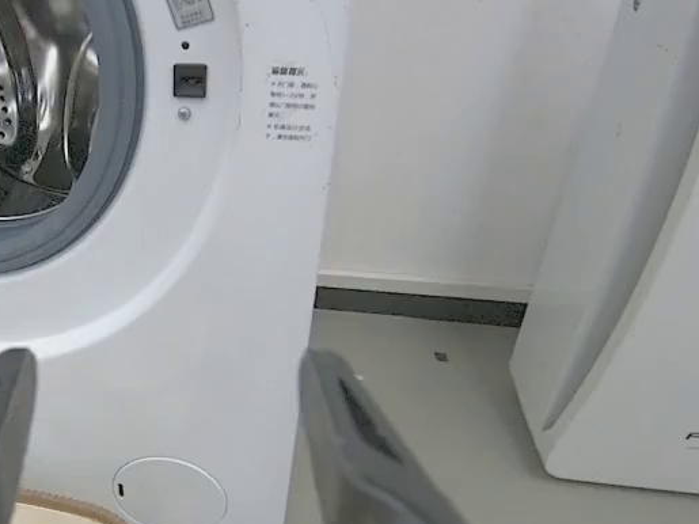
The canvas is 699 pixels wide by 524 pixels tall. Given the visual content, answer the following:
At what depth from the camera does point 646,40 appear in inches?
27.87

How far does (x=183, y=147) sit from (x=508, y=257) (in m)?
0.702

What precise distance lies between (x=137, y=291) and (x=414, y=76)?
56.4cm

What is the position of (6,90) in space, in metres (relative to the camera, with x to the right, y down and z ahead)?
(-0.430, -0.227, 0.792)

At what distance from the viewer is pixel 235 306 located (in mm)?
509

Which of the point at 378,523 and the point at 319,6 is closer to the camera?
the point at 378,523

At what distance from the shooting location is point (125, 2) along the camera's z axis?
1.383ft

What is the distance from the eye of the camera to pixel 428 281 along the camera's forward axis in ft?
3.582

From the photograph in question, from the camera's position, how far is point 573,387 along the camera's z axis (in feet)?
2.699

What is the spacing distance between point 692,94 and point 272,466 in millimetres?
467

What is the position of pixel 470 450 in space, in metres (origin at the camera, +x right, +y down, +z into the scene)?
(0.145, 0.233, 0.877)

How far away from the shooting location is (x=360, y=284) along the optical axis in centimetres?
107.6

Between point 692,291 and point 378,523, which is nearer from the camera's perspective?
point 378,523

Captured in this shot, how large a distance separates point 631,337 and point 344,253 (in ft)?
1.442

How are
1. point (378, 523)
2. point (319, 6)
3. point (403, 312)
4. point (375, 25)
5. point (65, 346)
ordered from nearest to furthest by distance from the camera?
point (378, 523) → point (319, 6) → point (65, 346) → point (375, 25) → point (403, 312)

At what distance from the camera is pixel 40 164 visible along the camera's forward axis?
2.780 feet

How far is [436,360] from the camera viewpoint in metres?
1.035

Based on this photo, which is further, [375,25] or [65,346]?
[375,25]

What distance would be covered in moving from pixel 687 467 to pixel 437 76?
1.788 ft

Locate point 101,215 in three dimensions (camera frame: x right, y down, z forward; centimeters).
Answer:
(-18.7, -3.9, 49.1)

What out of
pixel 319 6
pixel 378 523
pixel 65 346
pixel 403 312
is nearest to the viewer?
pixel 378 523

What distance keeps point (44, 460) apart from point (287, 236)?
0.332 meters

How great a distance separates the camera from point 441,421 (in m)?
0.916
